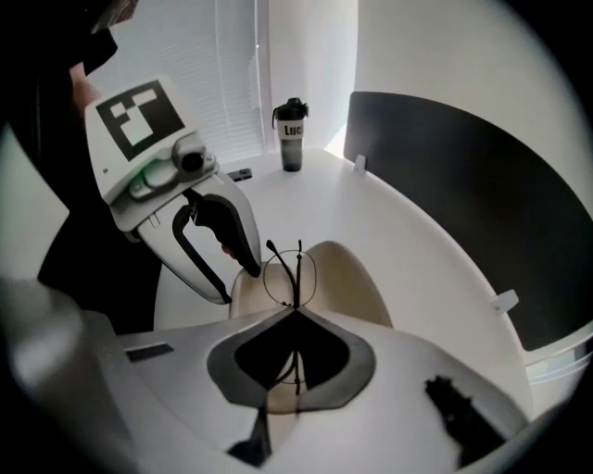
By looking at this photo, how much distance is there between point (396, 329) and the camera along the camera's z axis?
0.474 ft

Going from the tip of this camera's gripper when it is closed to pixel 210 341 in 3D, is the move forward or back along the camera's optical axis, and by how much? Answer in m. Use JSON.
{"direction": "back", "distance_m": 0.059}

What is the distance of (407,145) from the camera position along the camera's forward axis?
250mm

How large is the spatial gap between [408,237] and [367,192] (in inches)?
6.68

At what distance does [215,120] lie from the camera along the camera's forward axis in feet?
1.47

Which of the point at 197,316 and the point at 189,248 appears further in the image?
the point at 197,316

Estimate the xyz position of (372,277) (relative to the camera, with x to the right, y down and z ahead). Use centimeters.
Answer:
(11.6, 6.3, 19.8)

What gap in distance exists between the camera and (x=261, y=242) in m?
0.25

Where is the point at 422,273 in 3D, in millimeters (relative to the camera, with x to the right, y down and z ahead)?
(218, 64, 193)

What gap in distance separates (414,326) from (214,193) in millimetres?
296

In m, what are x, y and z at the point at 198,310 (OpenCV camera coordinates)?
(-0.148, 0.109, 0.167)

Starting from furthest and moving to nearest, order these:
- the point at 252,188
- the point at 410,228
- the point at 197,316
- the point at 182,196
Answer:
the point at 252,188
the point at 410,228
the point at 197,316
the point at 182,196

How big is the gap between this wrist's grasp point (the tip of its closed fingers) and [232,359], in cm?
6.9

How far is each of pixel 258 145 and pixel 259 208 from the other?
1.549ft

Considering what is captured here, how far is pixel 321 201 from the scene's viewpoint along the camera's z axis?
1.070 feet

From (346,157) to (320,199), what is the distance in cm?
29.2

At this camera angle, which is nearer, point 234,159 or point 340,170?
point 340,170

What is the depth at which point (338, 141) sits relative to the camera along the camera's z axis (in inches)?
26.48

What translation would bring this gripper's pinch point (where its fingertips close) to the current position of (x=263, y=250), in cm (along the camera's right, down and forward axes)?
(-5.4, -2.9, 13.0)

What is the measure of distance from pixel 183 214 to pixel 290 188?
30.3 centimetres

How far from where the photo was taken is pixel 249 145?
22.60 inches

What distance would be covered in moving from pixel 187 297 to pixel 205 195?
0.575ft

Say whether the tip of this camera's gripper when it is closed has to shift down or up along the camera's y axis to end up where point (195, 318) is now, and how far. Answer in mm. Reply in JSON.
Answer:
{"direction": "down", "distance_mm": 66}

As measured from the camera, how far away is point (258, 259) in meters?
0.14

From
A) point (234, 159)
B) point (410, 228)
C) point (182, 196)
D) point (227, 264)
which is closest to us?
point (182, 196)

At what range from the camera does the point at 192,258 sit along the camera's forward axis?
0.10m

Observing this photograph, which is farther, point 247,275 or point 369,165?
point 369,165
